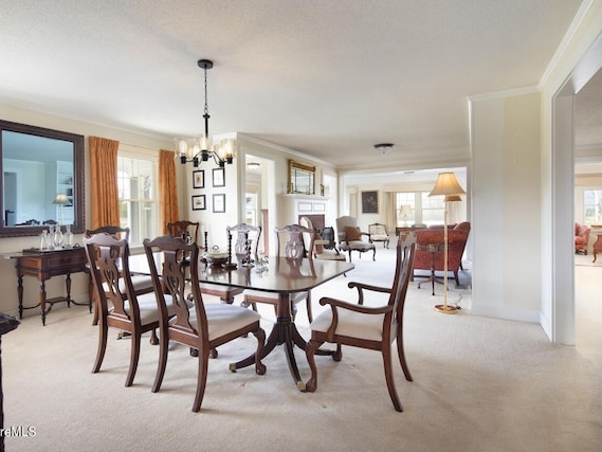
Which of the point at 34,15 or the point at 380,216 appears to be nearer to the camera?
the point at 34,15

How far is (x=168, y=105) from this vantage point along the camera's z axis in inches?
156

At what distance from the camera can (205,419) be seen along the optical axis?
1.90 m

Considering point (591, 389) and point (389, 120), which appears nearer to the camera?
point (591, 389)

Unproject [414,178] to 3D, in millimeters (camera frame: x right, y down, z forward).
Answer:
(3740, -1576, 11641)

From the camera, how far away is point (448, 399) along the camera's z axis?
2.09 m

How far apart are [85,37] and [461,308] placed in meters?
4.34

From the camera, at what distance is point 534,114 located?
350 cm

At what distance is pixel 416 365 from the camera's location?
2.55 m

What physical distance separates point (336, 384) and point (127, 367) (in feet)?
5.01

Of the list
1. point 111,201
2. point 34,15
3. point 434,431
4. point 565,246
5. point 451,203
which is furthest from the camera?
point 451,203

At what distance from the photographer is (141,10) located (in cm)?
211

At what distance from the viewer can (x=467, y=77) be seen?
10.8ft

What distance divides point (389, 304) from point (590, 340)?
2.27 metres

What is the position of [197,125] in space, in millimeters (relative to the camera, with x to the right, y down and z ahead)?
(-1455, -1409, 4866)

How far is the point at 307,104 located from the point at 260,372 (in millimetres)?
2932

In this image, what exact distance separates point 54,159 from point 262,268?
123 inches

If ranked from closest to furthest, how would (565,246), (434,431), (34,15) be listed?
1. (434,431)
2. (34,15)
3. (565,246)

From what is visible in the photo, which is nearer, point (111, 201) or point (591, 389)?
point (591, 389)

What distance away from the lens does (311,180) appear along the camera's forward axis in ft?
25.3

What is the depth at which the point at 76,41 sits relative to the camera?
2.46 metres

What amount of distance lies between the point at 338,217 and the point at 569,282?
20.4 ft

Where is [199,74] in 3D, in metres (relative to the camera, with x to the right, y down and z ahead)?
(-0.91, -1.35, 3.11)
